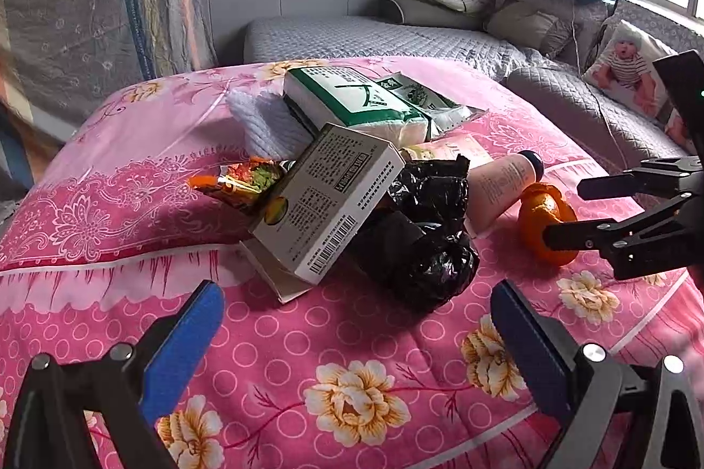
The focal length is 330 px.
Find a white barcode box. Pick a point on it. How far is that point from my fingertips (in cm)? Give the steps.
Where the fingertips would meet: at (358, 274), depth ≈ 13.1 cm
White barcode box: at (319, 208), depth ≈ 19.5 cm
Forward = object depth - fingertip depth = 19.5 - 13.1 = 6.4 cm
Right of the fingertips ≈ -2.3 cm
Down from the fingertips ≈ -2.3 cm
Straight-line distance = sqrt(forward^2 + right^2 + down^2) = sqrt(6.4^2 + (-2.3)^2 + (-2.3)^2) = 7.2 cm
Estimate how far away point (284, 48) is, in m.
1.068
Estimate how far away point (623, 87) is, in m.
0.963
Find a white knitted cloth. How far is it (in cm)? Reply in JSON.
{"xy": [273, 133], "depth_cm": 30.3}
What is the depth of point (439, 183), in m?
0.219
